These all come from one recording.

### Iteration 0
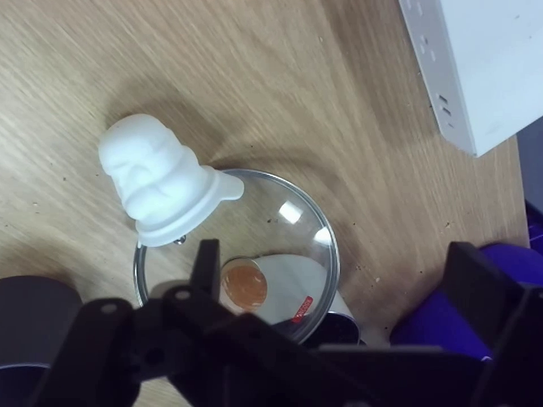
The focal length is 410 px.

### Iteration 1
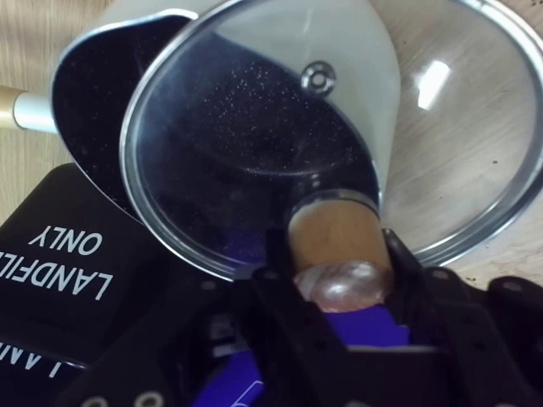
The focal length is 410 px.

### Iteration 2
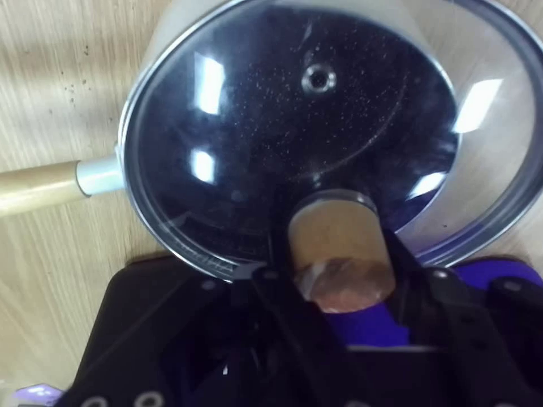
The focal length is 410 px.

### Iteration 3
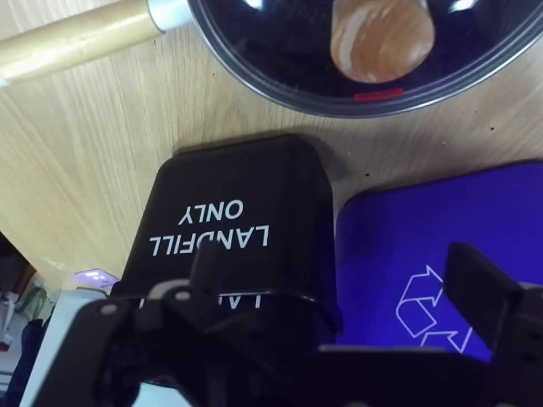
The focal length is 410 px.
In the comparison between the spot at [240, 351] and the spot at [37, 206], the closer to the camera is the spot at [240, 351].
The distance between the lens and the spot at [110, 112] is 0.407 m.
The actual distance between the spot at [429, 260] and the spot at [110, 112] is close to 0.335 m.
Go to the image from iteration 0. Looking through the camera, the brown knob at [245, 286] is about 0.303 m away.
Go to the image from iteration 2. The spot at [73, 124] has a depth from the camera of 0.299 m.
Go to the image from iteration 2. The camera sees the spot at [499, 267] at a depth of 0.385 m.
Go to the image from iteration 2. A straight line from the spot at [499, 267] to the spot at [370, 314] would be 0.123 m long.
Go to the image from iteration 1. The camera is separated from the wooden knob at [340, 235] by 0.148 m.
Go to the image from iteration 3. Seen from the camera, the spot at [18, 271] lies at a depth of 2.540 m.
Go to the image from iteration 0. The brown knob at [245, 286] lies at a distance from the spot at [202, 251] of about 0.168 m.
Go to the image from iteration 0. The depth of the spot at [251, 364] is 0.084 m.
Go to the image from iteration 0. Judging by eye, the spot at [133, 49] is 0.260 m from the camera.
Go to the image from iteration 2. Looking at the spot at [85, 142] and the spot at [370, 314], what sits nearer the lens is the spot at [85, 142].
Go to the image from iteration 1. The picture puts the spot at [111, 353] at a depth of 0.090 m.
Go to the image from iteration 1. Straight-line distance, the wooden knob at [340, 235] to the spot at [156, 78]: 0.088 m.
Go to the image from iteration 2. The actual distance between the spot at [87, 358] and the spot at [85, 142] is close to 0.166 m.
